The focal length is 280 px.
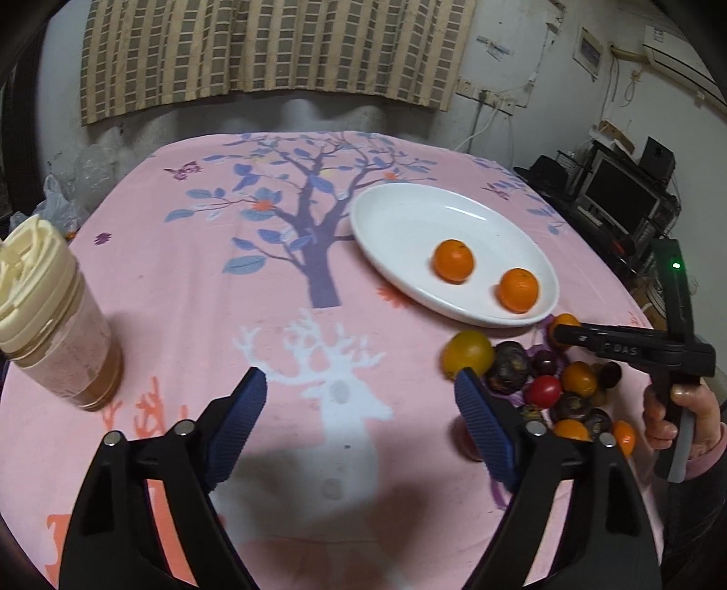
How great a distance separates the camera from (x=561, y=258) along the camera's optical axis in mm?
377

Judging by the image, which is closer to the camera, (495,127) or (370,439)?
(370,439)

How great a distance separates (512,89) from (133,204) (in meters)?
1.468

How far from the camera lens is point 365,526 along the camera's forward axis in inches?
4.77

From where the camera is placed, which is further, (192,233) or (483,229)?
(483,229)

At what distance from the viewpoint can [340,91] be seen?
2.544 ft

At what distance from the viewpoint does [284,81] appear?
0.670m

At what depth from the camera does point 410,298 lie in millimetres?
243

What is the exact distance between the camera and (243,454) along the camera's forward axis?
0.140 metres

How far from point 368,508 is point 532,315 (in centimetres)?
23.1

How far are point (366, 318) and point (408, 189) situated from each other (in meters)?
0.230

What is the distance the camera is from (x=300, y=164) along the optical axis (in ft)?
1.363

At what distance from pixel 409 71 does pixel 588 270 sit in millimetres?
815

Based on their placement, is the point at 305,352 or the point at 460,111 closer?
the point at 305,352

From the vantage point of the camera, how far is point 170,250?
0.789 feet

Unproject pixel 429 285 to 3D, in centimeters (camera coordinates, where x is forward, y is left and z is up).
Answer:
(26.5, -6.7, 1.3)

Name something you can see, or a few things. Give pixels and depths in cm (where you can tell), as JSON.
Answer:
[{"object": "cream lid", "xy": [32, 289]}, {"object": "white oval plate", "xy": [409, 195], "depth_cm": 37.0}, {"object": "pink patterned tablecloth", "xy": [227, 282], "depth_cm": 23.0}]

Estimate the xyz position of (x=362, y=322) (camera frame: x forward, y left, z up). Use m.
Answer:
(0.224, -0.002, -0.019)
